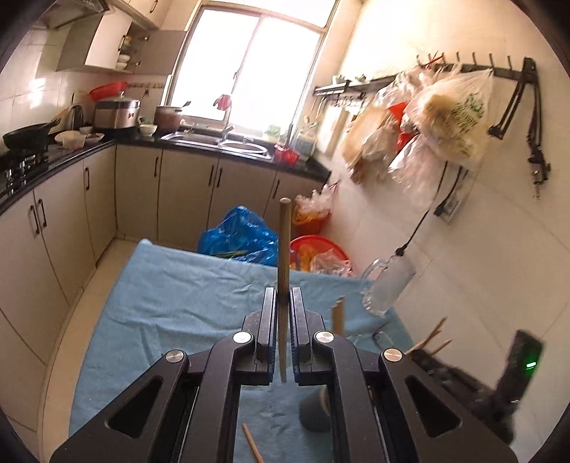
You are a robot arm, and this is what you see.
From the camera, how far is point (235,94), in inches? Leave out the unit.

59.9

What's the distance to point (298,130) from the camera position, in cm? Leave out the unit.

161.8

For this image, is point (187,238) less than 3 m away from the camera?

Yes

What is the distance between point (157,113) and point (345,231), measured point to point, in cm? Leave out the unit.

152.7

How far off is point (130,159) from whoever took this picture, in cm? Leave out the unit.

106.9

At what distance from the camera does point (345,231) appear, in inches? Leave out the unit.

44.0

